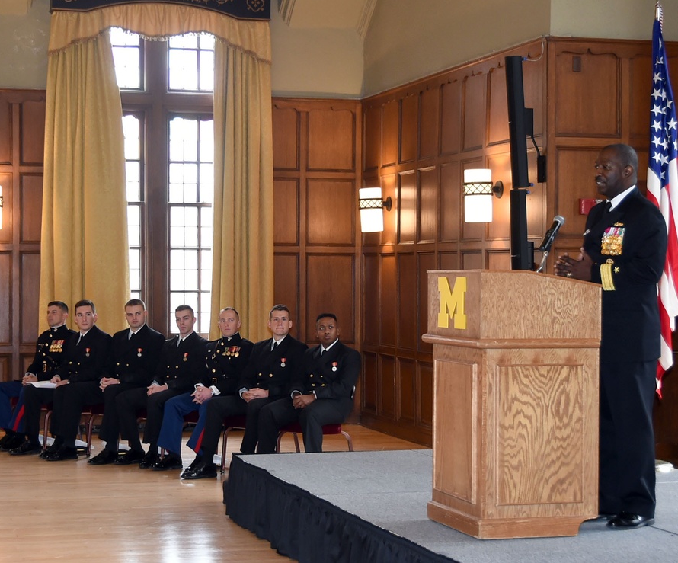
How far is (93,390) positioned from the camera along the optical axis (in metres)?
7.73

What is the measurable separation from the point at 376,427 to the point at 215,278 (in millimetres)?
1962

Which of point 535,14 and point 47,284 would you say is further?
point 47,284

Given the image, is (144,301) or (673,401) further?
(144,301)

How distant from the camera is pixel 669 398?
7.12m

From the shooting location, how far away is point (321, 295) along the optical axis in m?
9.75

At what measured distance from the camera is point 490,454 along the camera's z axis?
3.52m

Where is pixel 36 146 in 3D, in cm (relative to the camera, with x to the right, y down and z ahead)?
(-265, -118, 920)

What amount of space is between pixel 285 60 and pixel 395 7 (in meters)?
1.17

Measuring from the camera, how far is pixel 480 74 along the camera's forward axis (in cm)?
771

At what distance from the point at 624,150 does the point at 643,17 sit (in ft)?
11.5

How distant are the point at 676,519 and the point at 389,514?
110 centimetres

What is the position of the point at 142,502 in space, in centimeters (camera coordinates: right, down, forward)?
(-114, 127, 605)

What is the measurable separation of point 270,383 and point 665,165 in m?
2.87

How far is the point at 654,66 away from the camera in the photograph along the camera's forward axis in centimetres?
661

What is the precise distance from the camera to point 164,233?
960cm

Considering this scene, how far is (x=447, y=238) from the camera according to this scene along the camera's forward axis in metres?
8.18

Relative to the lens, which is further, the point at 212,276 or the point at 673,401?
the point at 212,276

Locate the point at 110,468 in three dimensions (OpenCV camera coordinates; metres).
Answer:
(-1.59, 1.30, 7.28)

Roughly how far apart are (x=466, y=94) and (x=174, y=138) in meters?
3.01

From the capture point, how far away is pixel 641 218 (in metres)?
3.84
